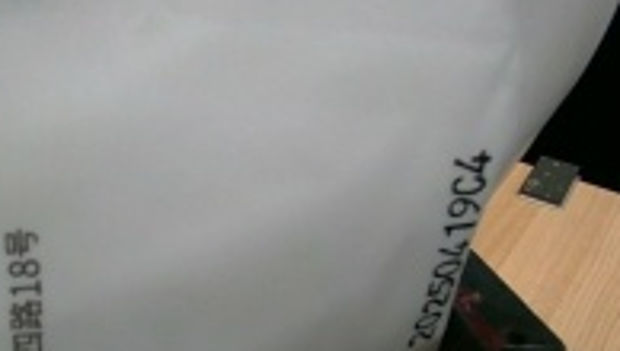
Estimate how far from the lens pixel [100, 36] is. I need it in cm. 5.8 centimetres
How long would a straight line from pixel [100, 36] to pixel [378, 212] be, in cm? 2.9 centimetres
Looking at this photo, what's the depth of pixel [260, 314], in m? 0.064 metres
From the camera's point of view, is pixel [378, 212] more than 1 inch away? Yes
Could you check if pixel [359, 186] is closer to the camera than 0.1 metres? Yes
